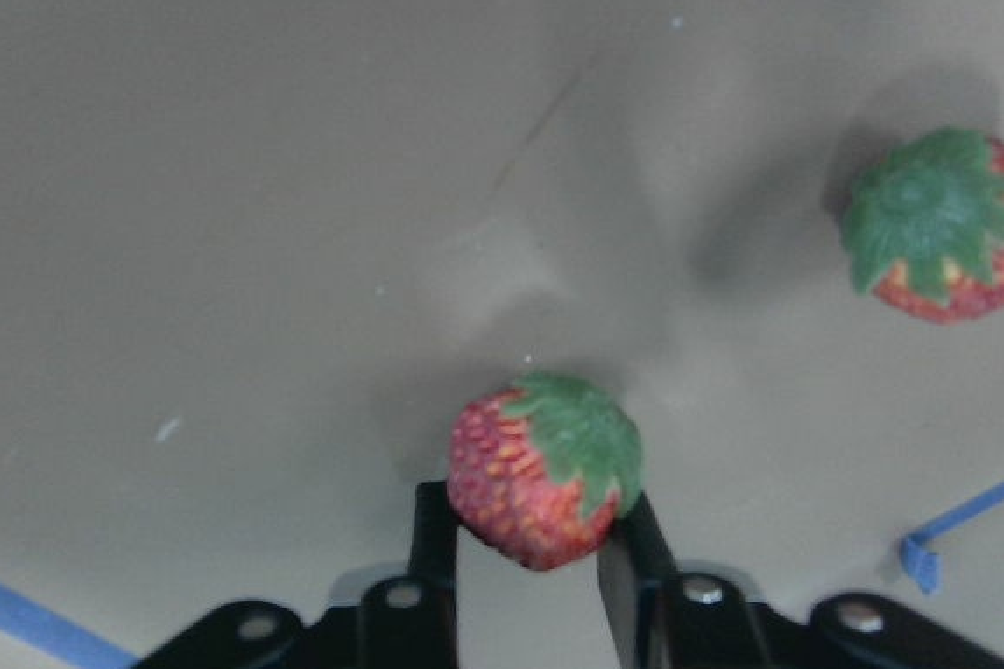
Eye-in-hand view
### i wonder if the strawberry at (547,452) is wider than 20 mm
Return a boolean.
True

